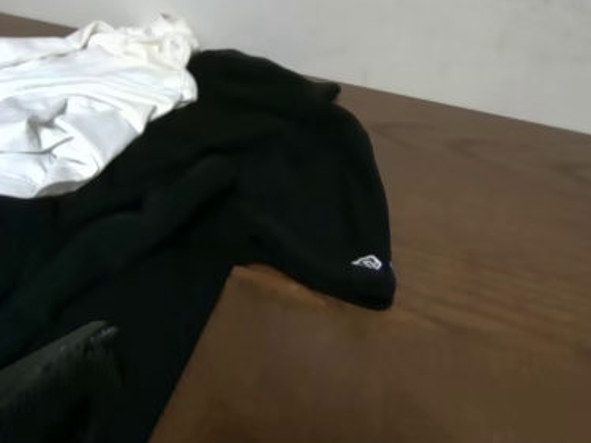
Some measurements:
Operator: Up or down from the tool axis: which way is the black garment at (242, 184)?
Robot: down
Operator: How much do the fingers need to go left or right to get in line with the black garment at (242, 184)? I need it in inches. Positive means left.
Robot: +3.7
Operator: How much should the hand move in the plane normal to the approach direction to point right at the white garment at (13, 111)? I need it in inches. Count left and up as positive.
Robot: [+10.1, -2.1]
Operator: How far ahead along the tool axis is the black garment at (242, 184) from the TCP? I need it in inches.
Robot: 10.2
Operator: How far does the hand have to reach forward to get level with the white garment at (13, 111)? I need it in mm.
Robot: 274
